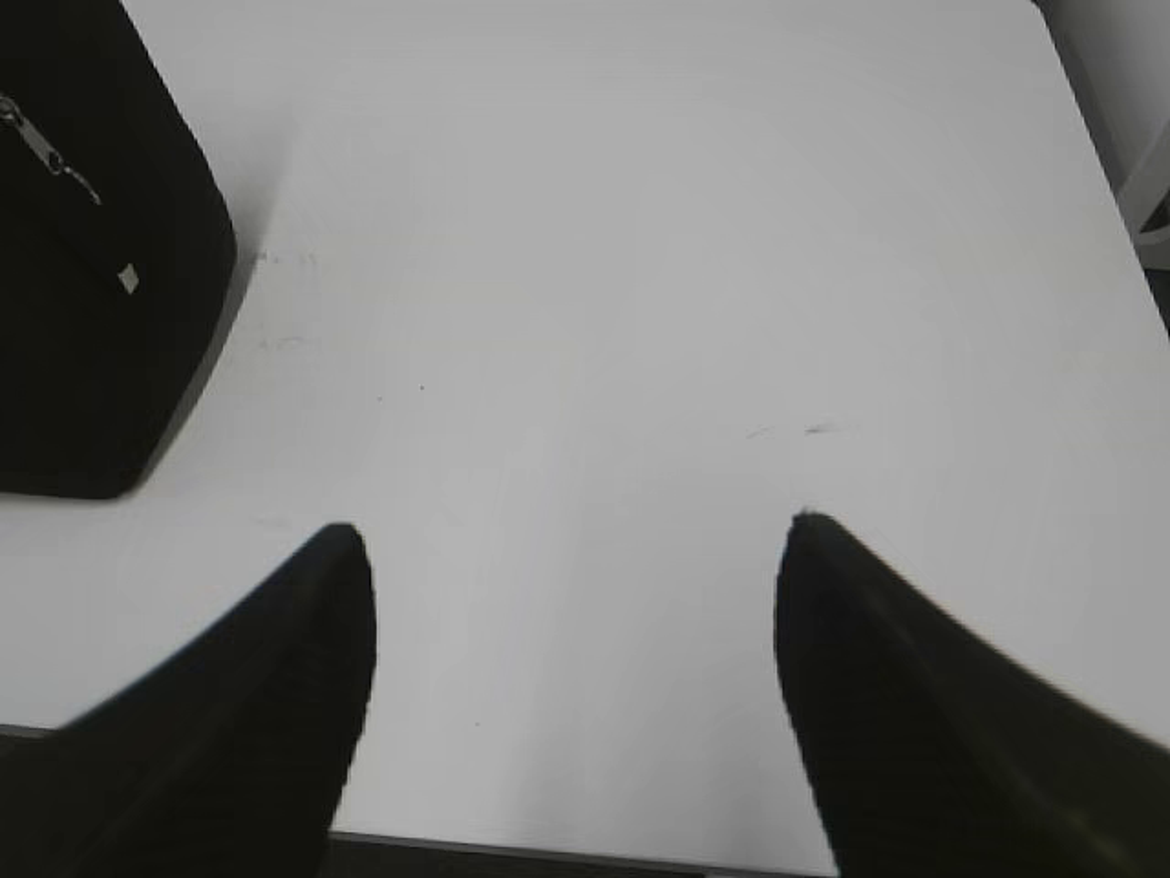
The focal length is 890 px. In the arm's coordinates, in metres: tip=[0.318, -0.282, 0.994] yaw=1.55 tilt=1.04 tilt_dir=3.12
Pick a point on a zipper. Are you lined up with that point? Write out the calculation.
Zipper: pixel (50, 154)
Spot straight below the gripper: (572, 870)
Gap right in the image ≈ -0.183 m
Gap up in the image ≈ 0.211 m
Image right, in the arm's axes = (cos(yaw), sin(yaw)) = (cos(1.55), sin(1.55)) = (0.021, 1.000)
Image up, in the arm's axes = (-sin(yaw), cos(yaw)) = (-1.000, 0.021)
Move = gap right × image right + gap up × image up = -0.183 × (0.021, 1.000) + 0.211 × (-1.000, 0.021) = (-0.215, -0.179) m
Target = tip + move = (0.318, -0.282) + (-0.215, -0.179) = (0.103, -0.461) m
Distance to move = √((-0.215)² + (-0.179)²) = 0.280 m
Lined up (within 0.02 m)? 0.280 ≥ 0.02, so no
